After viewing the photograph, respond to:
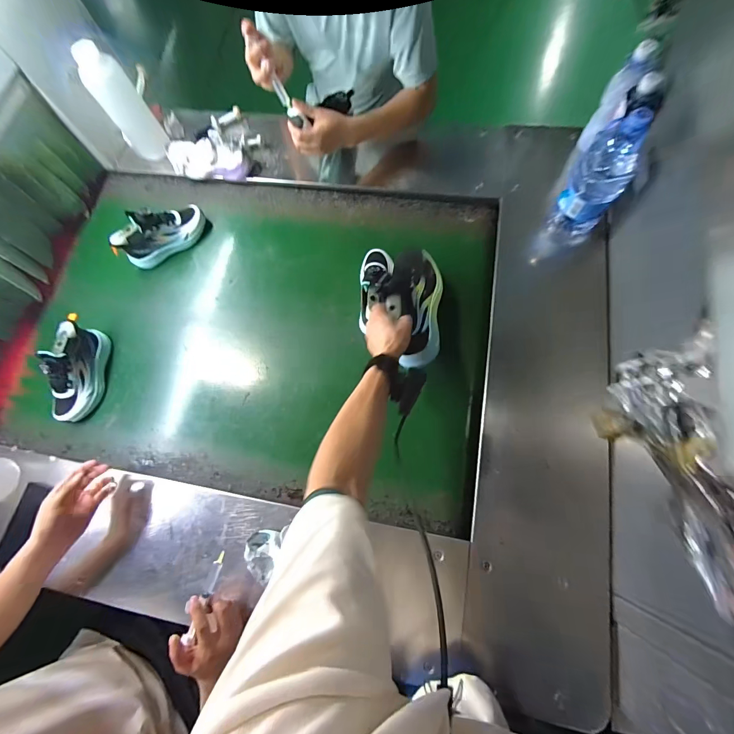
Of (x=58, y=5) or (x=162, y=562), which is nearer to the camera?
(x=162, y=562)

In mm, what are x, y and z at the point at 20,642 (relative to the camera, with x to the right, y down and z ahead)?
(-656, 521, 659)

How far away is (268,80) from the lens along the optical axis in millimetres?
763

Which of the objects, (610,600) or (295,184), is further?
(295,184)

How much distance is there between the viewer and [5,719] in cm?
51.1

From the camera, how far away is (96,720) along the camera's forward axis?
55.8 cm

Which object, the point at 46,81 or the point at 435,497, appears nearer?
the point at 435,497

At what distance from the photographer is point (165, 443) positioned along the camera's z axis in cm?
77.7

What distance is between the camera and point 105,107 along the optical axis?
0.86m

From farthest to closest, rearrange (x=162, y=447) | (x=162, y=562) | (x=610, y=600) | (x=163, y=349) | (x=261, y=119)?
(x=261, y=119) → (x=163, y=349) → (x=162, y=447) → (x=162, y=562) → (x=610, y=600)

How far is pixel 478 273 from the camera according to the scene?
81.8 centimetres

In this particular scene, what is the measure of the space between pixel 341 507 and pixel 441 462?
467mm

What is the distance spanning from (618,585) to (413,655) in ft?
1.27

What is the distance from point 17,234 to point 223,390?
1.990 feet

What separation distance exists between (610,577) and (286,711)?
678 mm

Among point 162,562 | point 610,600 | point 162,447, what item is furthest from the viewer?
point 162,447

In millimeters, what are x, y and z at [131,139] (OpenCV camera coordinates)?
(-639, -617, 944)

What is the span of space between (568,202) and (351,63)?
64.8 cm

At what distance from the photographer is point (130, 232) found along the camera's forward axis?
0.83 metres

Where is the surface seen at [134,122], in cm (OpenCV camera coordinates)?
(-60.6, -63.7, 90.7)

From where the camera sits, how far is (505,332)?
29.43 inches

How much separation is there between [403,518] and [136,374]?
704 mm

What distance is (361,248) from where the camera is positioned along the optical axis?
0.88 meters
